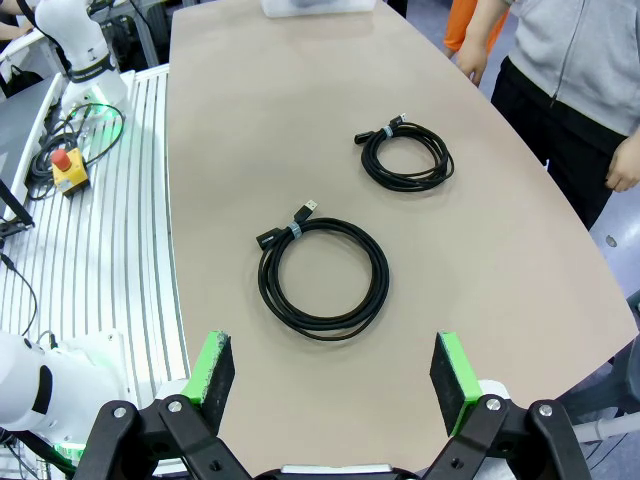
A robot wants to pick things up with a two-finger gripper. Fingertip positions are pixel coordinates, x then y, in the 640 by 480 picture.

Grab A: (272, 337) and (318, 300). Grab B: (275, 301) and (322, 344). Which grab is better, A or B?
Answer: A

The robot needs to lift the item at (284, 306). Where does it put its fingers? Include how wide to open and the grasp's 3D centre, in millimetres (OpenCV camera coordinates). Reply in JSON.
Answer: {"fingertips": [[252, 271], [287, 272]], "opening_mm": 42, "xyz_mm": [-61, 28, 423]}

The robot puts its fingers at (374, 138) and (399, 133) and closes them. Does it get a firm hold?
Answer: No

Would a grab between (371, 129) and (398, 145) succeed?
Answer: Yes

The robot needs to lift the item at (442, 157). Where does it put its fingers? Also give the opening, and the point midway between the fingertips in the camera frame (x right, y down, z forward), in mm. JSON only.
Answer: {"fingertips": [[345, 143], [384, 153]], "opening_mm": 61, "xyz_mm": [66, -151, 532]}

